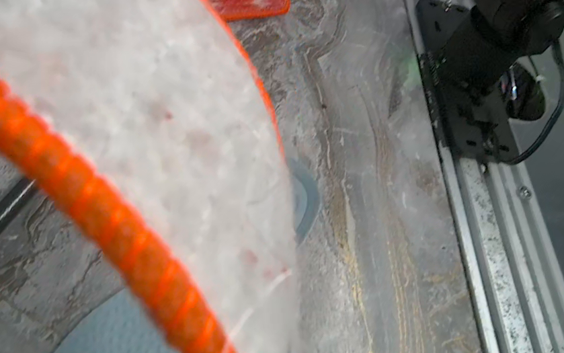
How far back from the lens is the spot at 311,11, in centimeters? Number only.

46.0

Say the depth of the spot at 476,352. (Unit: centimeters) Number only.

34.5

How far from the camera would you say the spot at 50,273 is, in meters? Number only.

0.285

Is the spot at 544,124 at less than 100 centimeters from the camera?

yes

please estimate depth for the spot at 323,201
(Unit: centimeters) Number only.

36.6

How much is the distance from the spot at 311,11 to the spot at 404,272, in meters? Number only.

0.260

